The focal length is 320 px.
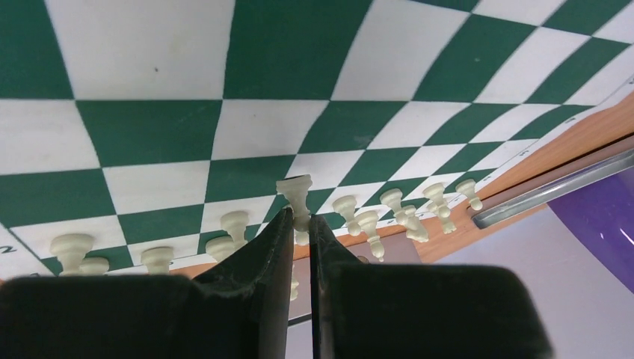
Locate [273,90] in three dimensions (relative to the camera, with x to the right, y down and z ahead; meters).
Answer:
(-0.013, -0.028, 0.103)

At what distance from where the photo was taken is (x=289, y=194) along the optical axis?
0.134 meters

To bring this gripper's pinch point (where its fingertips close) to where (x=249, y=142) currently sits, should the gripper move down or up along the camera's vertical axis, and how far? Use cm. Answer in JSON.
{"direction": "up", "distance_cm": 3.2}

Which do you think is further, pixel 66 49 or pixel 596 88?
pixel 596 88

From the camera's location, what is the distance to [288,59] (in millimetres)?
94

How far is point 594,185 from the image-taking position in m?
0.392

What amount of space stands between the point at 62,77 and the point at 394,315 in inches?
3.59

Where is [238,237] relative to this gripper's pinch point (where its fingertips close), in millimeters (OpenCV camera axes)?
(-37, 16, 34)

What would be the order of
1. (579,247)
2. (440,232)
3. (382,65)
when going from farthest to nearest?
(579,247), (440,232), (382,65)

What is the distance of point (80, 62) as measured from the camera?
7.6cm

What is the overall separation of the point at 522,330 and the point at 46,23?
96 mm

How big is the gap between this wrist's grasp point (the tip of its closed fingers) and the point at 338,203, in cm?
5.9

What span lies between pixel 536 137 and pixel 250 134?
202mm

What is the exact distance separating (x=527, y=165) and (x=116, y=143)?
306 millimetres

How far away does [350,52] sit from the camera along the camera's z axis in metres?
0.099

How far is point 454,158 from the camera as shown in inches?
8.11

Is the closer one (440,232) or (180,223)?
(180,223)

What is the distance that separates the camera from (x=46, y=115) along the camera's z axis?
8.5 cm

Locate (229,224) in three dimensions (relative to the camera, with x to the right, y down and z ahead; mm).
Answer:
(-46, 26, 176)

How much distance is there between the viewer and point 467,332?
0.030m

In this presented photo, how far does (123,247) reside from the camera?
0.560 feet

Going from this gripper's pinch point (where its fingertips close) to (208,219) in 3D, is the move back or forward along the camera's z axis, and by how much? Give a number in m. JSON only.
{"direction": "forward", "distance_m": 0.023}

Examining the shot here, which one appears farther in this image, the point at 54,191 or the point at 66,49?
the point at 54,191

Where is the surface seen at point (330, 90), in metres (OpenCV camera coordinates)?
(0.006, -0.030, 0.112)

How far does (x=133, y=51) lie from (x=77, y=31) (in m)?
0.011

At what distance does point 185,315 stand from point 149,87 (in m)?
0.073

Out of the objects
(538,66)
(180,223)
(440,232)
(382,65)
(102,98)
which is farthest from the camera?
(440,232)
